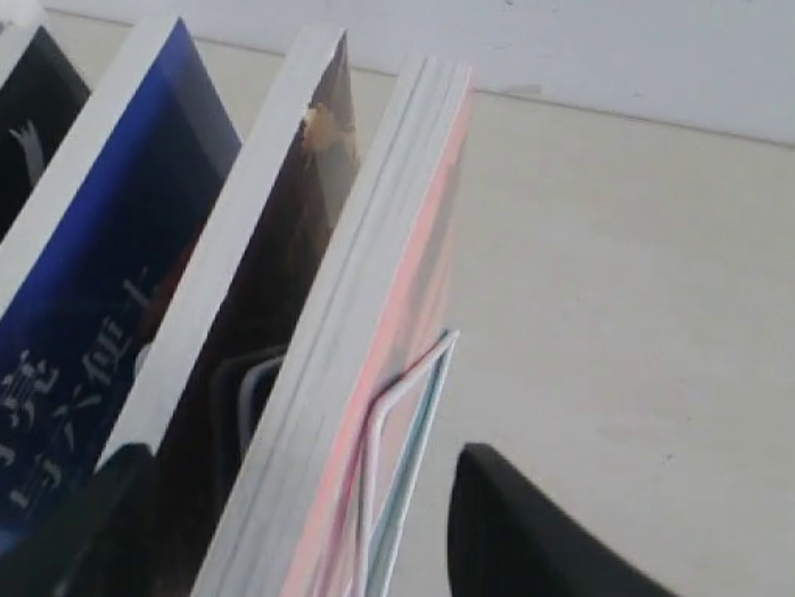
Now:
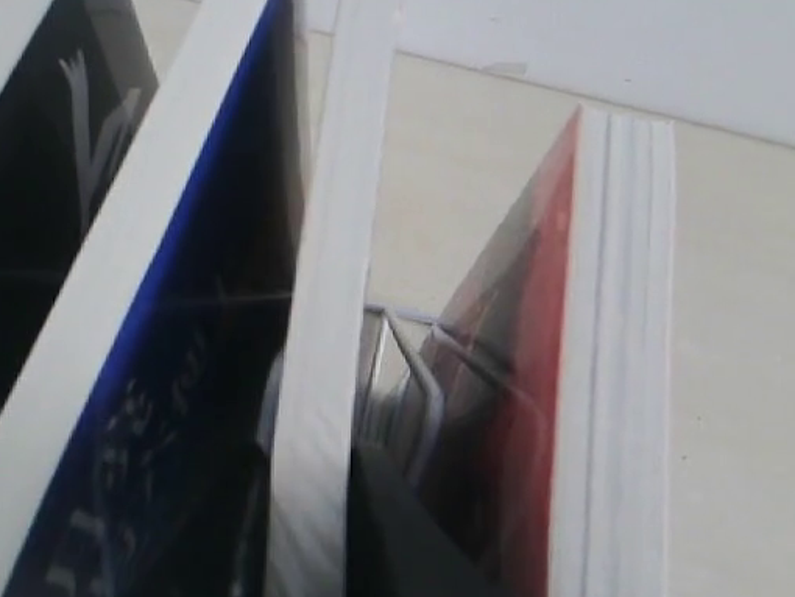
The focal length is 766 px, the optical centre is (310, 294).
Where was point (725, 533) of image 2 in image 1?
[704, 532]
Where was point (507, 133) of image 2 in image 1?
[522, 151]
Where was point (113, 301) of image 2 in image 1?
[5, 297]
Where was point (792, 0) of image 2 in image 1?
[775, 15]
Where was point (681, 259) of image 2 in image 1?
[686, 268]
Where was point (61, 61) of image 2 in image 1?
[11, 130]
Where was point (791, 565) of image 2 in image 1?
[771, 566]
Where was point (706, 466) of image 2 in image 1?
[691, 467]
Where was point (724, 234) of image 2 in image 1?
[734, 243]
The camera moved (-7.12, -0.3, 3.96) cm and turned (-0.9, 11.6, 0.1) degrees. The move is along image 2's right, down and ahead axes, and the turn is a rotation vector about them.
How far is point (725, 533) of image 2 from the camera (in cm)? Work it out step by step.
Match in image 1: (704, 532)
Lens distortion: small
With the camera's turn undone = (704, 532) rotated by (0.9, -11.6, -0.1) degrees = (523, 501)
Parallax in x = 523 - 725 = -202 px
Pixels from centre = 523 - 310 = 213 px
Depth = (focal length * move right - pixels from centre * move ahead) / parallax = (766 * (-7.12) - 213 * 3.96) / (-202) = (-5453.92 - 843.48) / (-202) = -6297.4 / (-202) = 31.2 cm
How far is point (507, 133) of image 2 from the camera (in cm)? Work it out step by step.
Match in image 1: (522, 151)
Lens distortion: small
With the camera's turn undone = (522, 151) rotated by (0.9, -11.6, -0.1) degrees = (362, 143)
Parallax in x = 362 - 507 = -145 px
Pixels from centre = 362 - 310 = 52 px
Depth = (focal length * move right - pixels from centre * move ahead) / parallax = (766 * (-7.12) - 52 * 3.96) / (-145) = (-5453.92 - 205.92) / (-145) = -5659.84 / (-145) = 39.0 cm
